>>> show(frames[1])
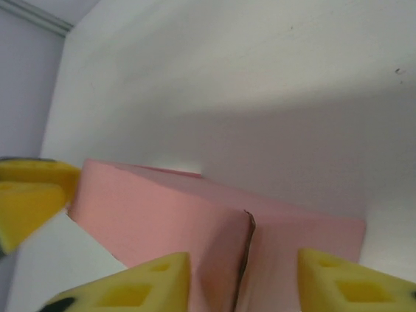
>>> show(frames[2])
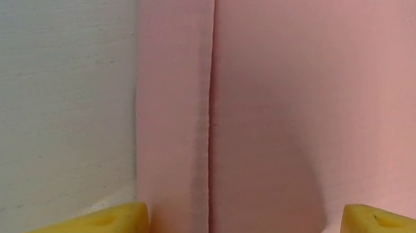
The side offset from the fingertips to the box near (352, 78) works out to 30 millimeters right.
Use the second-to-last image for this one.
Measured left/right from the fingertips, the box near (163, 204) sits 34 millimeters left.
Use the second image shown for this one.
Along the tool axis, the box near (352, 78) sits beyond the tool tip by 27 millimeters.
